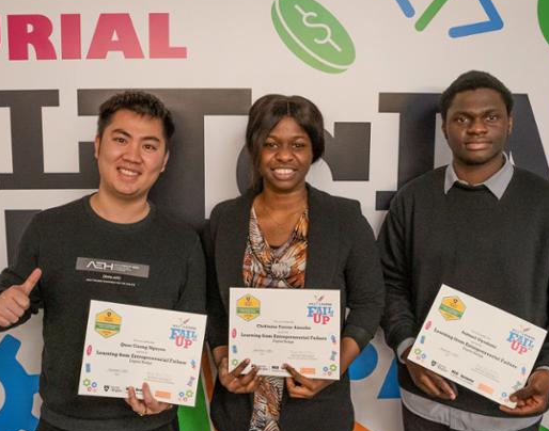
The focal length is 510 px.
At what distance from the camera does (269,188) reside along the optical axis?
1656 millimetres

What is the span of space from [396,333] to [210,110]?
1.06m

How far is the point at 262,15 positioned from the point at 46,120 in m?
0.91

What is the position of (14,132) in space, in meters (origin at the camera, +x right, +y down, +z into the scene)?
(-0.98, -0.31, 2.03)

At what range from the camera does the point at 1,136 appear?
204cm

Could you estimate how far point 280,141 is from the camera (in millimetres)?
1577

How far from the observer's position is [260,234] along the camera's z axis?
160 centimetres

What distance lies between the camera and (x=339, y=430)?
1.57 m

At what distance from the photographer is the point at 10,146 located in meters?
2.04

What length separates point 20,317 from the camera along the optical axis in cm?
151

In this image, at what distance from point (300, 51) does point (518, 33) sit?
833 mm

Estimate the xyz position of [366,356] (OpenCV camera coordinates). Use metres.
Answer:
(0.37, 0.57, 2.04)

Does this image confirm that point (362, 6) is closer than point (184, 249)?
No

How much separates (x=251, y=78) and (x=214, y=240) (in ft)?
2.22

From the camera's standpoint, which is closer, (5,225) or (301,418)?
(301,418)

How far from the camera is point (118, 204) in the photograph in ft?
5.23

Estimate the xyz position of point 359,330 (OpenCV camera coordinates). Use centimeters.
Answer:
(26, 36, 157)

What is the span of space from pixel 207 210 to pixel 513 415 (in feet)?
4.25

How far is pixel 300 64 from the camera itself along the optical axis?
6.40 ft

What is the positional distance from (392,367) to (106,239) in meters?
1.23

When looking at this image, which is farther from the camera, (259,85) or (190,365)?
(259,85)
